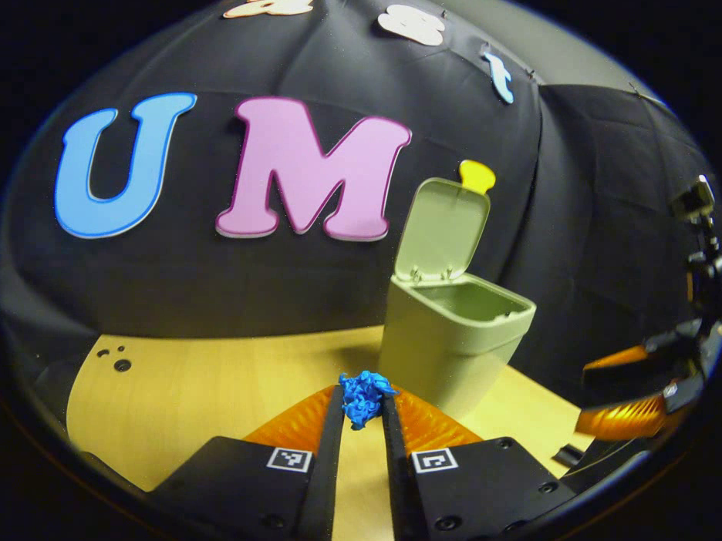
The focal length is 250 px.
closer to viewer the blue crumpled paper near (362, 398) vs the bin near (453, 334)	the blue crumpled paper
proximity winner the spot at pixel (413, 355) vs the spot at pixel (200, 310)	the spot at pixel (413, 355)
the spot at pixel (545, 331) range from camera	71cm
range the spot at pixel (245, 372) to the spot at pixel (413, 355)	35cm
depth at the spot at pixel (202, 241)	38cm
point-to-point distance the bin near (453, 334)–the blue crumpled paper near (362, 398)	19cm
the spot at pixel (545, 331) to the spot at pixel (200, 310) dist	109cm
